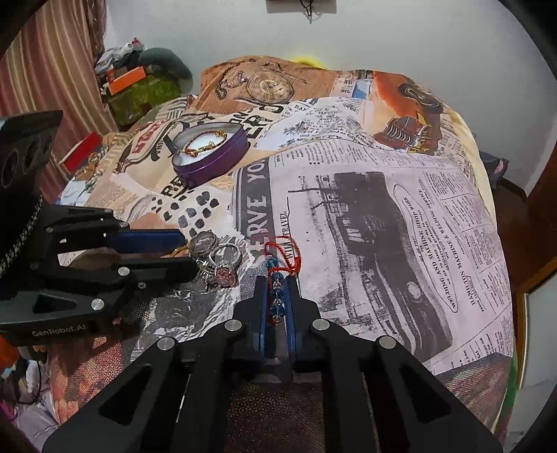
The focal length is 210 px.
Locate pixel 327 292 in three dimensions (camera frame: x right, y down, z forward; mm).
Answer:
(32, 35, 117)

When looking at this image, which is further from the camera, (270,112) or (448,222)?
(270,112)

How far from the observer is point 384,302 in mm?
111

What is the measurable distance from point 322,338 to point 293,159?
15.9 cm

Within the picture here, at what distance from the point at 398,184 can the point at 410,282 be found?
0.357 ft

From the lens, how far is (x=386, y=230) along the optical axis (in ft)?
0.499

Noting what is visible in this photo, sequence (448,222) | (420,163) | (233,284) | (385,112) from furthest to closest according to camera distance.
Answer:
(385,112) > (420,163) > (448,222) > (233,284)

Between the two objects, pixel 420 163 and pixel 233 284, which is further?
pixel 420 163

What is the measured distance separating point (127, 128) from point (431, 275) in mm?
2005

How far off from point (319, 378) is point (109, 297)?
0.348 ft

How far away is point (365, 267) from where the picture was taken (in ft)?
0.427

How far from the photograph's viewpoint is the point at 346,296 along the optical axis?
0.379 ft

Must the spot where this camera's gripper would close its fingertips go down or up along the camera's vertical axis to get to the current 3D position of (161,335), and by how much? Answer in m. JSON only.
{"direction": "down", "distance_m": 0.020}

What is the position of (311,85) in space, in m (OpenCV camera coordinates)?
(0.117, -0.426, 0.521)

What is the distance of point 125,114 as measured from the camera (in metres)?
1.216

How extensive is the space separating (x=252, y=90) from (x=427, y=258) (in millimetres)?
544

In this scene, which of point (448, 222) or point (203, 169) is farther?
point (203, 169)

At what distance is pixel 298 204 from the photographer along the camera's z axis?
164 mm

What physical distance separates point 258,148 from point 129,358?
0.855 feet

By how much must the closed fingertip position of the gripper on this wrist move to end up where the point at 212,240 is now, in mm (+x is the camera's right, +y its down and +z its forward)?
(-43, -30, 17)

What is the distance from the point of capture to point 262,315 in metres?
0.084

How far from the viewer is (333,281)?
0.400 feet

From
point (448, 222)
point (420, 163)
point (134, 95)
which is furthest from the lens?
point (134, 95)

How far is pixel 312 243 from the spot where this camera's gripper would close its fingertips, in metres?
0.040

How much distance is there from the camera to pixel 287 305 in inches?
3.65

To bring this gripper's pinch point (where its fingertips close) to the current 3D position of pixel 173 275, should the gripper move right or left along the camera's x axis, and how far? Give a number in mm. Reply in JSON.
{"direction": "left", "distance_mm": 61}

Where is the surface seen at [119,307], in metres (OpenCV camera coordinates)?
(-0.075, 0.038, 0.082)
